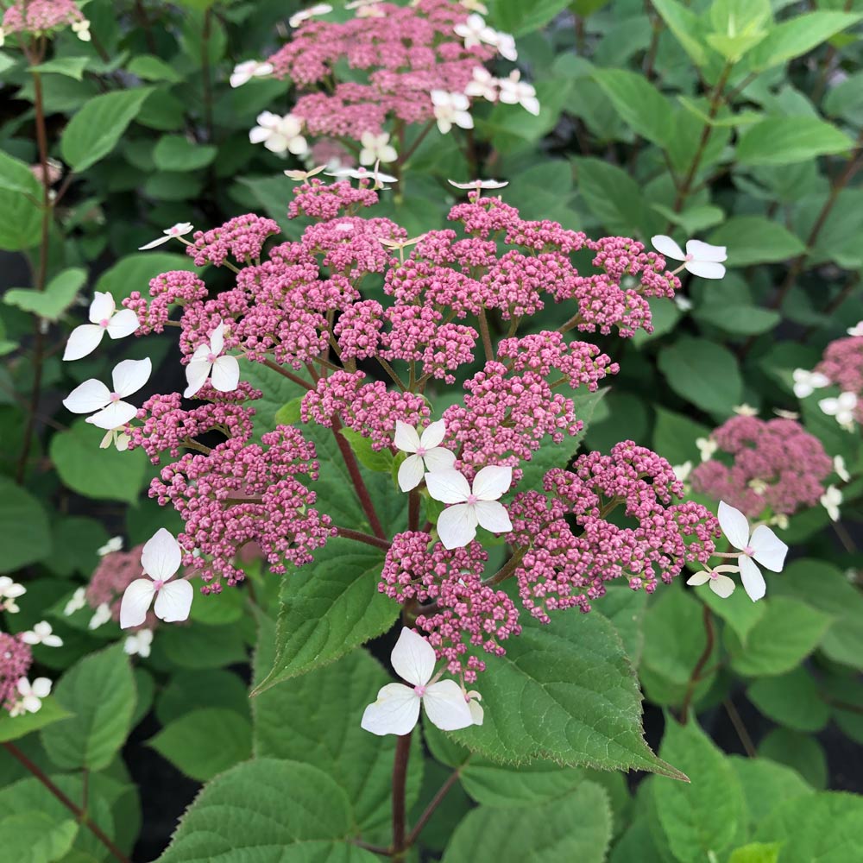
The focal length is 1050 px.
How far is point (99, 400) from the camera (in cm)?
27.6
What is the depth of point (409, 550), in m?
0.259
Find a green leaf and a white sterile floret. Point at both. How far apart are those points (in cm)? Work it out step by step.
Green leaf: at (563, 699), depth ≈ 26.4 cm
White sterile floret: at (416, 693), depth ≈ 25.0 cm
Difference in the image plane ≈ 3.7 cm
Depth difference = 26.4 - 25.0 = 1.4 cm
Total distance = sqrt(difference in the image plane^2 + depth difference^2) = sqrt(3.7^2 + 1.4^2) = 4.0 cm
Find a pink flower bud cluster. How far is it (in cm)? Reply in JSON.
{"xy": [765, 467], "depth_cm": 41.8}
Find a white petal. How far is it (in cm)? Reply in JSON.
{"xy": [392, 711], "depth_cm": 24.9}
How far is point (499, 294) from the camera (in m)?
0.277
